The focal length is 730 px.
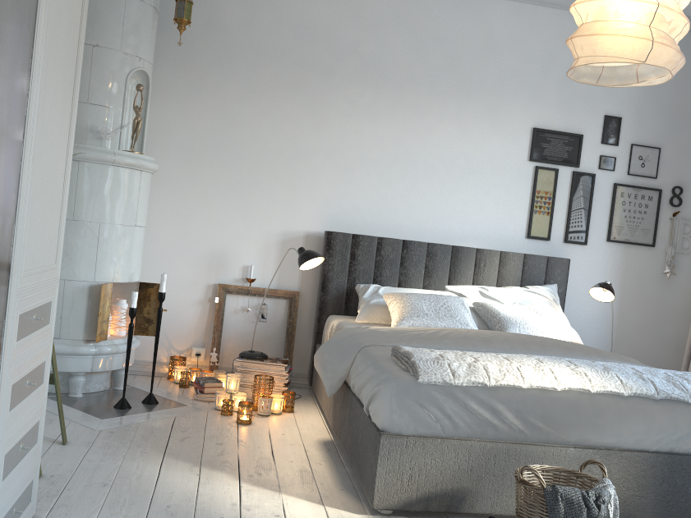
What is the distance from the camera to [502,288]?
15.5 ft

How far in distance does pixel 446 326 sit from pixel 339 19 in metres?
2.16

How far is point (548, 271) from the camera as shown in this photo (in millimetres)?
4901

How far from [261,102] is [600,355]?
259cm

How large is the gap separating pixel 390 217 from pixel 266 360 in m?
1.28

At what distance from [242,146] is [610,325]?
285 cm

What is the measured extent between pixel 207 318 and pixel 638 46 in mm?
3375

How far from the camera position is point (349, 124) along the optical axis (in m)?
4.81

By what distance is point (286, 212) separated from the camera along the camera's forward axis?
477 cm

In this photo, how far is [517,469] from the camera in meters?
2.76

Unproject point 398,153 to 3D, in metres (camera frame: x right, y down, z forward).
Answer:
(0.36, -0.71, 4.87)

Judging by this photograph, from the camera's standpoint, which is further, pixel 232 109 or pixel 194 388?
pixel 232 109

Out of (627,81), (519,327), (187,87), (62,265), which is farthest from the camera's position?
(187,87)

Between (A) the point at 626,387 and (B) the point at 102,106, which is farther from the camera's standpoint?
(B) the point at 102,106

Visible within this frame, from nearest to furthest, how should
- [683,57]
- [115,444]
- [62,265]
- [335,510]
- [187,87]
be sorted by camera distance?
[683,57] → [335,510] → [115,444] → [62,265] → [187,87]

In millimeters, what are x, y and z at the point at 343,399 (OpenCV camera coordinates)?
(-12, 680, 3527)

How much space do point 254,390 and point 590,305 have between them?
8.23ft

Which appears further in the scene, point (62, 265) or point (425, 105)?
point (425, 105)

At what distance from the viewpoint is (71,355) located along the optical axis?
12.7 feet

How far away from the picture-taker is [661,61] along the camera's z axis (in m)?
2.00

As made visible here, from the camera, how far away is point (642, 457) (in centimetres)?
284

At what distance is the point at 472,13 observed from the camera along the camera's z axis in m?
4.90

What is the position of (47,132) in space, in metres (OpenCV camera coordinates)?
(-0.83, -0.35, 2.04)
